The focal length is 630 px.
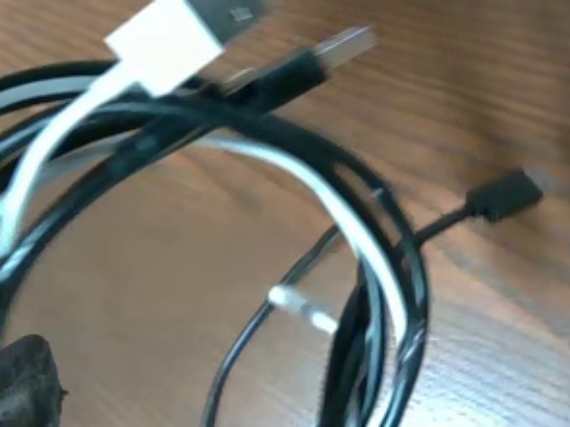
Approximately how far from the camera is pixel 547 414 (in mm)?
253

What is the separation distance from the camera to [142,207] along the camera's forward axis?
387mm

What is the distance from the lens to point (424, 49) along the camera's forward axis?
0.296 meters

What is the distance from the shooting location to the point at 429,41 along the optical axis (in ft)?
0.965

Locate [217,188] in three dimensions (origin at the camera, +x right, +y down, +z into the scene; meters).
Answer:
(-0.038, -0.015, 0.357)

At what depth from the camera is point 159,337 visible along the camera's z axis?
37.0 centimetres

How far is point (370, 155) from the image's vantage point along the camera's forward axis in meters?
0.306

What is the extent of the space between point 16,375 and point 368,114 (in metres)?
0.246

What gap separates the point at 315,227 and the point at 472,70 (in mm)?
108

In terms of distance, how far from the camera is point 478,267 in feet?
0.896

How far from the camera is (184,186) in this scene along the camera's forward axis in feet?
1.214

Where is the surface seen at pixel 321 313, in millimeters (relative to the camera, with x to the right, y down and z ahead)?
(18, 47, 302)

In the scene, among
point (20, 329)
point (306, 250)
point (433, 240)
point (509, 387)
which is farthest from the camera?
point (20, 329)

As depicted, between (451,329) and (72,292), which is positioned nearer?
(451,329)

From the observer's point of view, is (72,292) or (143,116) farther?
(72,292)

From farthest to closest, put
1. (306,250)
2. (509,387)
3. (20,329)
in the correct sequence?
(20,329) → (306,250) → (509,387)

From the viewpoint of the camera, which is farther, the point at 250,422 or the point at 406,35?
the point at 250,422

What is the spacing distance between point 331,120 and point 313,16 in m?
0.061

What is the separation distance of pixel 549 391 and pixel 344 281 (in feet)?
0.336

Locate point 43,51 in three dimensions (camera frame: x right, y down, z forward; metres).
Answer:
(-0.177, -0.119, 0.459)

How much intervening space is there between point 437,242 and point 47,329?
271mm

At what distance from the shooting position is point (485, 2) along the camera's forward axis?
281mm

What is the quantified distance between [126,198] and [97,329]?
8.3 cm
